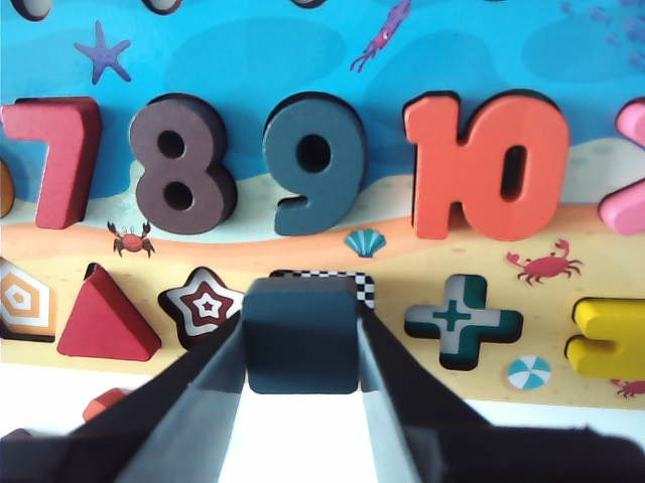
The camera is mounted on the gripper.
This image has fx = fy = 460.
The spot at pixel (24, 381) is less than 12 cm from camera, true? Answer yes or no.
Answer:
no
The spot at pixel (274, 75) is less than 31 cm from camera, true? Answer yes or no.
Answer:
yes
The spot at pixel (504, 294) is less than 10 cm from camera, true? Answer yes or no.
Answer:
no
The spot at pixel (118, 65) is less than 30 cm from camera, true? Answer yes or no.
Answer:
yes
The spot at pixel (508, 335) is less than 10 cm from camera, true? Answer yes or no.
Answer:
no
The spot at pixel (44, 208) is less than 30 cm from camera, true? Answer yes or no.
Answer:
yes
